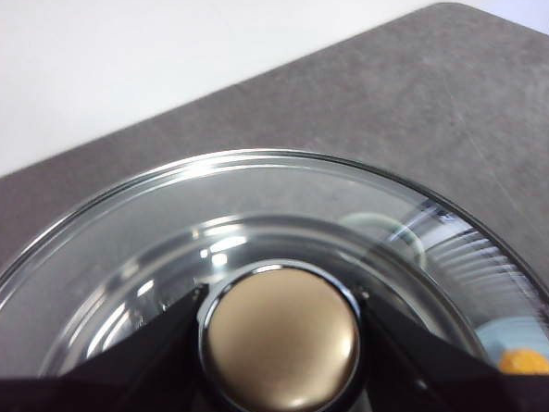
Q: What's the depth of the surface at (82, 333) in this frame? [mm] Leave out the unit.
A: 160
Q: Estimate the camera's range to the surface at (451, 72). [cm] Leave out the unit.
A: 69.2
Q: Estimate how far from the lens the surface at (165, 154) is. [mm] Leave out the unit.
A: 575
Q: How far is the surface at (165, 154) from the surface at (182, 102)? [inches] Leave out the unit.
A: 4.8
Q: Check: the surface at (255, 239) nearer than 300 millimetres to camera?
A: yes
